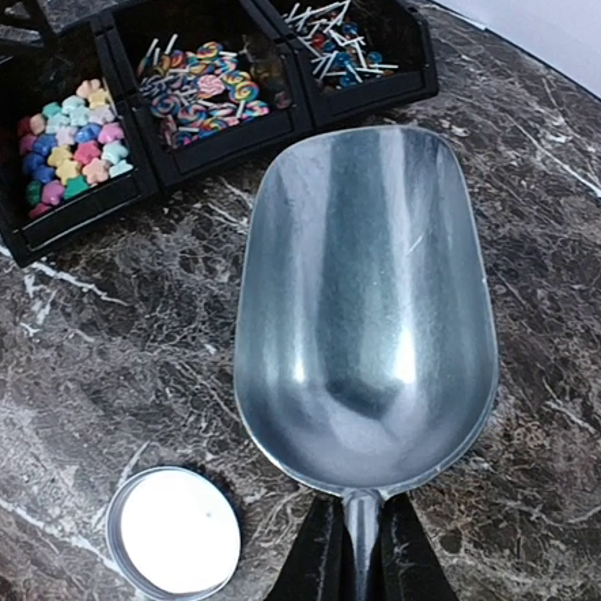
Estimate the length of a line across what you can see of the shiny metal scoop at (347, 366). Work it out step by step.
Physical span: about 6.0 cm
Opposite edges: (234, 384), (495, 343)
Apparent span = sqrt((495 - 234)^2 + (384 - 343)^2) = 264 px
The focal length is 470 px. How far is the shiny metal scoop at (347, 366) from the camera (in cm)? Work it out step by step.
Distance from the camera = focal length * physical span / apparent span = 470 * 6.0 / 264 = 10.7 cm
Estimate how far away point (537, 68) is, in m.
0.46
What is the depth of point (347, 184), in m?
0.13
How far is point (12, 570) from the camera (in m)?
0.21
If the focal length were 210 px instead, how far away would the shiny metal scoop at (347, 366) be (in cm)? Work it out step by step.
Distance from the camera = focal length * physical span / apparent span = 210 * 6.0 / 264 = 4.8 cm
